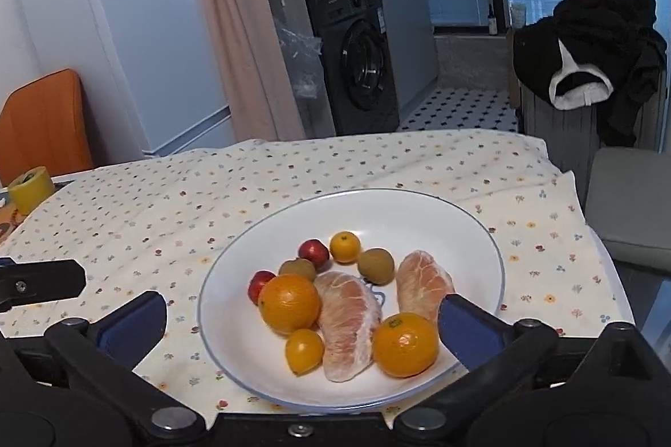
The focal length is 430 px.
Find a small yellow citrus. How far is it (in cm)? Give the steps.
Location: (304, 351)
Endpoints: (284, 352), (323, 352)
Apparent size = 323 - 284 = 39 px
Real size ~ 2.4 cm
Distance = focal length * real size / apparent size = 430 * 2.4 / 39 = 26.5 cm
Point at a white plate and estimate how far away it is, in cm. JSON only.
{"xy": [436, 217], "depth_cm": 31.4}
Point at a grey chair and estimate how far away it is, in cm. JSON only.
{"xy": [665, 212], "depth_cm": 65.7}
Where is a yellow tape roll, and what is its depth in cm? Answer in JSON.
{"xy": [30, 189], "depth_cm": 58.6}
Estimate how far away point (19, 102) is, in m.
1.174
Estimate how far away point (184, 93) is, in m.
1.188
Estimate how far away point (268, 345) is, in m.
0.275
